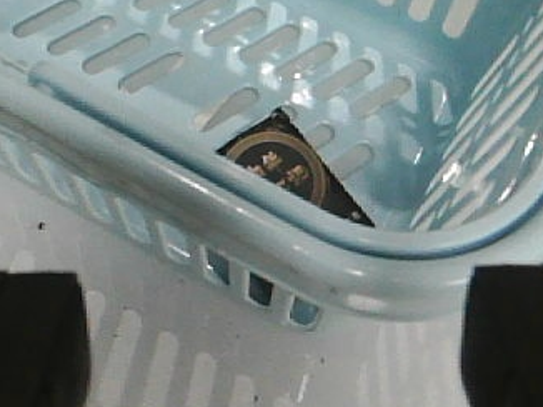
- Need depth of the surface at <12, 281> from the camera. Answer in centimeters. Return JSON.
- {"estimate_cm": 10.7}
- Need depth of the surface at <333, 22> from the camera. Answer in centimeters. Return JSON.
- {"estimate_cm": 43.5}
- Need depth of the surface at <295, 246> from the camera. Answer in centimeters. Return JSON.
- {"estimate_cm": 19.3}
- Need depth of the surface at <370, 284> from the camera. Answer in centimeters. Return JSON.
- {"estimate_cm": 19.3}
- Need depth of the surface at <523, 17> from the camera. Answer in centimeters. Return JSON.
- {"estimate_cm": 34.8}
- Need depth of the surface at <330, 362> from the camera. Answer in centimeters. Return JSON.
- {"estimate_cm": 37.6}
- What distance separates the surface at <482, 406> from the camera? Answer in centimeters. Return JSON.
- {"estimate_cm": 10.5}
